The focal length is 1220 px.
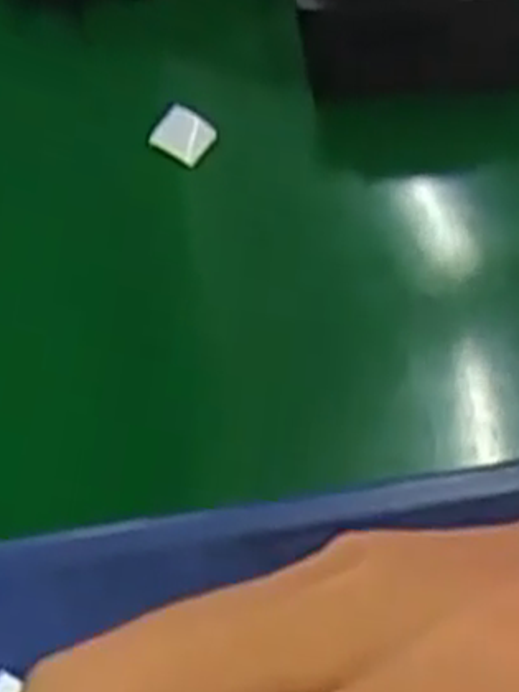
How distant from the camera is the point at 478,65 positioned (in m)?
0.393

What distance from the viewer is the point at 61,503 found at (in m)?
0.726

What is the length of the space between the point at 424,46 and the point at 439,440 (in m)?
0.362

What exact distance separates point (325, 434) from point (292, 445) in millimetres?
20

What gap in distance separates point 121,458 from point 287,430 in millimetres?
96

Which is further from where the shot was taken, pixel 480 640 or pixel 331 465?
pixel 331 465

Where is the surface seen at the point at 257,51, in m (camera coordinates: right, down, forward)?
(-0.001, -0.119, 0.486)

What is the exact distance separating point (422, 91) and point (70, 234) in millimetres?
282

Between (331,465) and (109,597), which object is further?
(331,465)

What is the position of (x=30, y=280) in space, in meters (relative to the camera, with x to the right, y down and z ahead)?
(-0.120, -0.035, 0.658)

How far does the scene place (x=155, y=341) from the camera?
66.8 cm

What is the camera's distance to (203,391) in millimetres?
685

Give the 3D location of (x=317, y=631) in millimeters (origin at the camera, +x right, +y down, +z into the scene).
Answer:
(8, 40, 176)

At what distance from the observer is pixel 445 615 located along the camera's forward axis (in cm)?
16.8

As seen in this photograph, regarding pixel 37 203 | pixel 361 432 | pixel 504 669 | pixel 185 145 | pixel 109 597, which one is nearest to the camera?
pixel 504 669

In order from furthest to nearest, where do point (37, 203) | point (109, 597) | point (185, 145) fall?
point (37, 203), point (185, 145), point (109, 597)

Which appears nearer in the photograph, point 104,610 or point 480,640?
point 480,640

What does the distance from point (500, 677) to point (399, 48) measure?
0.268 metres

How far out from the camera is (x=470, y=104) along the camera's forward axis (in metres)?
0.407

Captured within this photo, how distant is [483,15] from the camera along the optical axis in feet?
1.219

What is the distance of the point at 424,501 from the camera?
302 mm

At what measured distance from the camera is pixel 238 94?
52.0 cm
